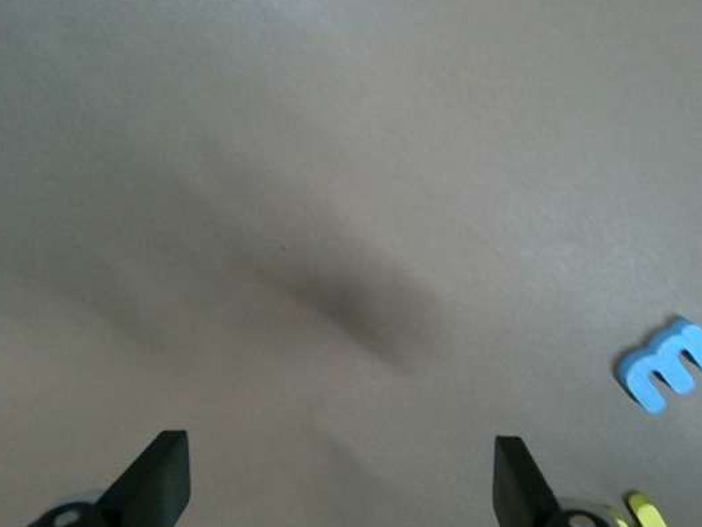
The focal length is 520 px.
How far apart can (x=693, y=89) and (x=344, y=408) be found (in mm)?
183

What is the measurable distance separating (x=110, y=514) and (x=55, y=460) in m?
0.143

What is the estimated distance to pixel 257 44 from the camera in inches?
7.50

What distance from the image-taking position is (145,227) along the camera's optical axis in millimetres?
208

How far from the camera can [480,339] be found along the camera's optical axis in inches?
8.25

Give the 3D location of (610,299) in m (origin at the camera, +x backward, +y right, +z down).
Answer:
(-0.203, 0.104, 0.014)

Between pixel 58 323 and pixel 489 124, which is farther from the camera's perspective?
pixel 58 323

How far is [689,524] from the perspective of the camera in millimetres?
222

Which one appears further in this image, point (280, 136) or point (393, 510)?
point (393, 510)

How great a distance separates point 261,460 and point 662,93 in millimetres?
218

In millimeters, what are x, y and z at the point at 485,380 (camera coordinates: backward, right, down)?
(-213, 56, 48)

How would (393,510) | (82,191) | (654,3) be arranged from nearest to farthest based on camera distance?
(654,3) → (82,191) → (393,510)

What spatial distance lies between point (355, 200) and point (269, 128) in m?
0.042

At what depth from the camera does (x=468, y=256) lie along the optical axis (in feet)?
0.665

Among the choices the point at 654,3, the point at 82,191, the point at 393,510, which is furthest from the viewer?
the point at 393,510

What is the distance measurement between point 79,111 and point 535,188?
175 millimetres

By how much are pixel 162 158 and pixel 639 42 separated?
18.2 cm

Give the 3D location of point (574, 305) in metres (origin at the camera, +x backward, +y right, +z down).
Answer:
(-0.204, 0.090, 0.017)

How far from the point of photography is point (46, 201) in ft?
0.682

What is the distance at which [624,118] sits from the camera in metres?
0.188

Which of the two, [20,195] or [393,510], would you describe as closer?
[20,195]

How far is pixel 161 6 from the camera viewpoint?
0.190 meters

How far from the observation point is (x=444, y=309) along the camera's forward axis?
0.681 ft
